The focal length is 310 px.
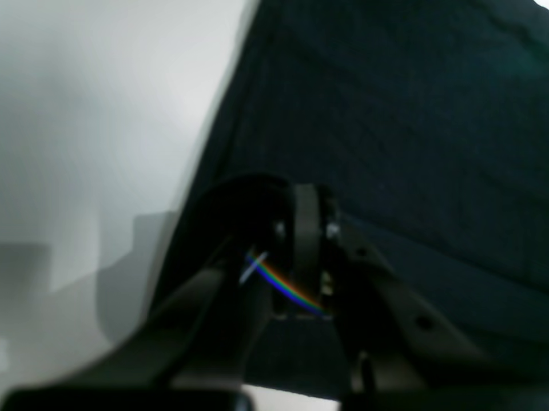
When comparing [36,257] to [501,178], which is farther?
[501,178]

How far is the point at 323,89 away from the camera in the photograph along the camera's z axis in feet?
0.65

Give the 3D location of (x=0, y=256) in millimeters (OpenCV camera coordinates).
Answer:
(-127, 24, 153)

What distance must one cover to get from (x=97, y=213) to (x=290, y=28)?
0.15m

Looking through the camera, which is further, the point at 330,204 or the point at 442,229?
the point at 442,229

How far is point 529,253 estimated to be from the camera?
21.6 centimetres

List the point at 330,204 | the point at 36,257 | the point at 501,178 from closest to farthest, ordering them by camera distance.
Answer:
the point at 330,204 → the point at 36,257 → the point at 501,178

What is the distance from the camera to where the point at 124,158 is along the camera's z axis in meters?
0.17

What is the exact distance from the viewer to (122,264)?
163 millimetres

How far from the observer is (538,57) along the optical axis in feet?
0.80

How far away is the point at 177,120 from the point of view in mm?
175

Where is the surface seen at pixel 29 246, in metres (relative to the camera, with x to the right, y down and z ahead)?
(-0.116, 0.019, 0.156)

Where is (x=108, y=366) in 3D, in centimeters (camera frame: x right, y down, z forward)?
(-2.7, 2.7, 5.3)

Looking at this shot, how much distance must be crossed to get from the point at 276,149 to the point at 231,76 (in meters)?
0.05

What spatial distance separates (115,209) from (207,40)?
10.7 cm

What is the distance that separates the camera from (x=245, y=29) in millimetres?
187

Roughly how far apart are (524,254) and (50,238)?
30.0 centimetres

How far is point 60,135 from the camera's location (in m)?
0.16

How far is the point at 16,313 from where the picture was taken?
0.502 feet

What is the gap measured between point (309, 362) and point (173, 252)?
10.2cm

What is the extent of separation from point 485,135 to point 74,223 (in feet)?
0.90

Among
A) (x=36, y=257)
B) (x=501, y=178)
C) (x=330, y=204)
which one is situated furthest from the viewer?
(x=501, y=178)

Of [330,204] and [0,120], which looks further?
[0,120]
